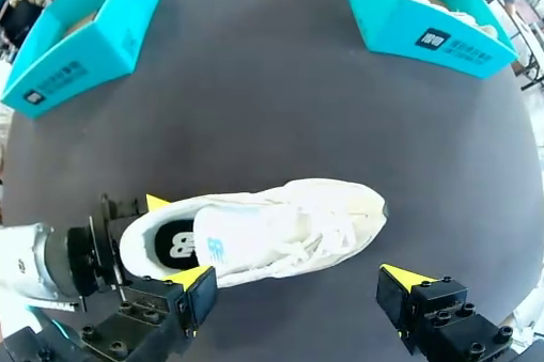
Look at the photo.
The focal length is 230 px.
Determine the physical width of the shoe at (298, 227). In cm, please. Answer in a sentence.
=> To grasp the shoe at (298, 227), the gripper must open about 7.5 cm.
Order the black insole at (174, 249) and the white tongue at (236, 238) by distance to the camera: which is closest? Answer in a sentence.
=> Between the black insole at (174, 249) and the white tongue at (236, 238), the lens is nearest to the white tongue.
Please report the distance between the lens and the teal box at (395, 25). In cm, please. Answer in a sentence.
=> From the lens, the teal box at (395, 25) is about 25.8 cm away.
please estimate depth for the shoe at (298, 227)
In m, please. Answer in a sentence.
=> In camera coordinates, the shoe at (298, 227) has a depth of 0.201 m.
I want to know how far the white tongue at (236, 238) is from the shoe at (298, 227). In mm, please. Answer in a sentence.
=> As the crow flies, the white tongue at (236, 238) to the shoe at (298, 227) is 56 mm.
